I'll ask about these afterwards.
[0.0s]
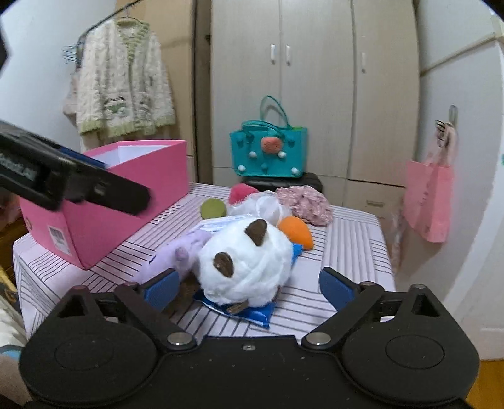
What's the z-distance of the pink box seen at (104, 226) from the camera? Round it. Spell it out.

Twenty-seven centimetres.

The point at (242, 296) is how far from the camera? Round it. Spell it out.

Seventeen centimetres.

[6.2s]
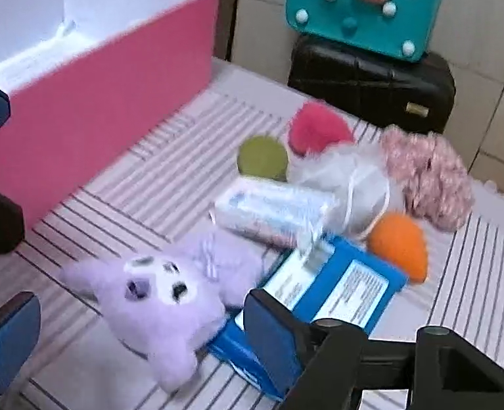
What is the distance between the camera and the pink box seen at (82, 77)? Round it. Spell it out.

Thirty-one centimetres.

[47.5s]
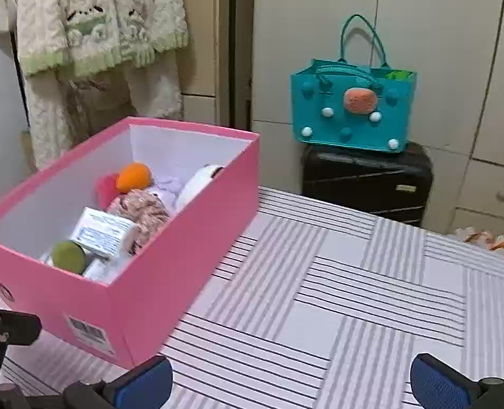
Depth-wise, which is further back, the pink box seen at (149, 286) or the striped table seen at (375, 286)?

The striped table.

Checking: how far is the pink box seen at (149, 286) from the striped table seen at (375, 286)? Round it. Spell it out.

Twenty-four centimetres.

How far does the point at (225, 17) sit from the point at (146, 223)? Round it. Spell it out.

One hundred nine centimetres.

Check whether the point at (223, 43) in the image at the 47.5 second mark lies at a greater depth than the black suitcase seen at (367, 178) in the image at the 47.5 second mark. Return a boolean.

True

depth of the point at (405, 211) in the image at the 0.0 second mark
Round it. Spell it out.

Eighty-five centimetres.

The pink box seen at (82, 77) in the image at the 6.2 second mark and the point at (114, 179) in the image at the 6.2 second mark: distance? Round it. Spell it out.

Nine centimetres.

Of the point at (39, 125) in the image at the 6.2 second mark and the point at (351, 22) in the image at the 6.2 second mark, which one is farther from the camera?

The point at (351, 22) in the image at the 6.2 second mark.

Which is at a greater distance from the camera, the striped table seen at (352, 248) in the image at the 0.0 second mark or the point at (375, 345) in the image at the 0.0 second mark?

The striped table seen at (352, 248) in the image at the 0.0 second mark.

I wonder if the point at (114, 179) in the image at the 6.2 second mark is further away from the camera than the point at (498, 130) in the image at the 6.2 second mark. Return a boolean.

False

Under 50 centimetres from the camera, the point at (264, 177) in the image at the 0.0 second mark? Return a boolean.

False

